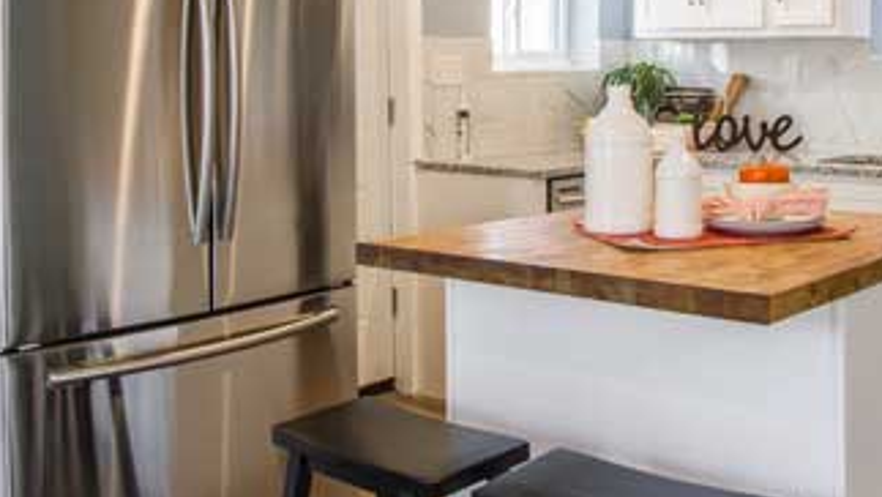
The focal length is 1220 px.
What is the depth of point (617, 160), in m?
2.33
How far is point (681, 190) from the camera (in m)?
2.27
